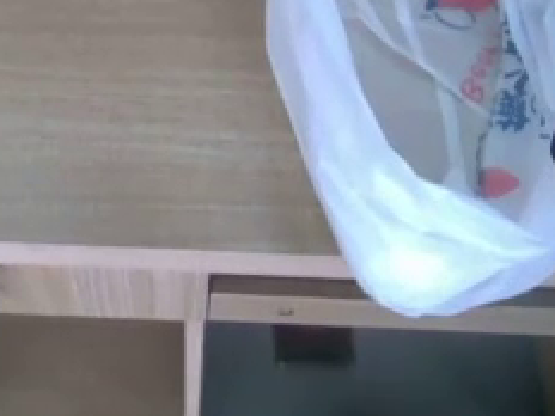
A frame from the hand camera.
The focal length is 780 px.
Query: Of the spot at (178, 149) and the spot at (448, 295), which has the smaller depth?
Result: The spot at (448, 295).
Query: Let me know the depth of the spot at (111, 166). Measure in centimetres.
Result: ~45.1 cm.
Query: 60 cm — is the spot at (233, 340) closer than that to the camera?
Result: No.
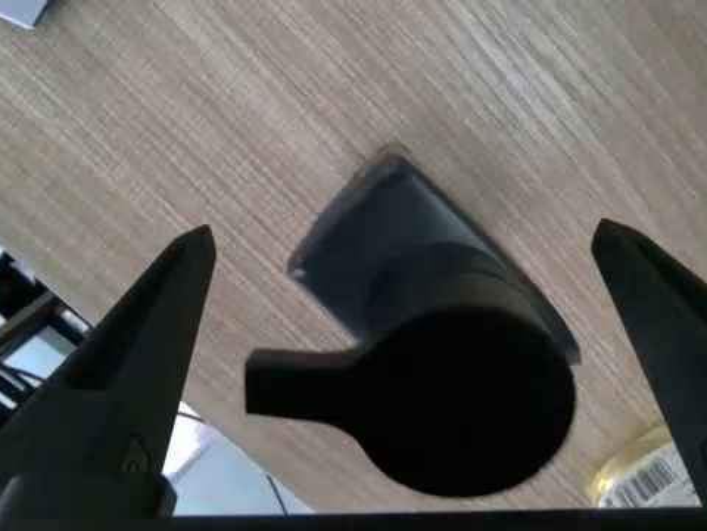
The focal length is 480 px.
Query: Let me know the depth of the spot at (59, 227). Measure in centimetres.
Result: ~19.1 cm.
Query: 20 cm — is the spot at (551, 33) closer than that to the camera?
Result: Yes.
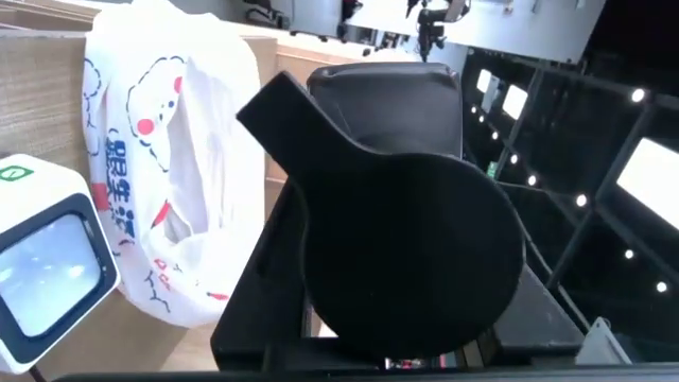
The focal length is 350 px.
Query: Let me know the depth of the spot at (153, 304). Measure in centimetres.
Result: ~38.2 cm.
Query: 20 cm — is the spot at (72, 79) closer than that to the camera?
Result: No.
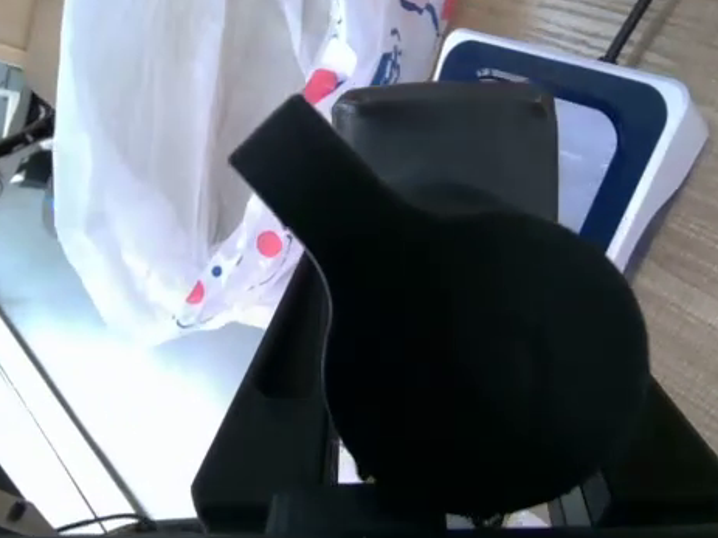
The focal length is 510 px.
Query: Let me know the depth of the spot at (78, 140). Measure in centimetres.
Result: ~31.3 cm.
Query: 23 cm — is the spot at (658, 185) closer than that to the camera?
Result: Yes.
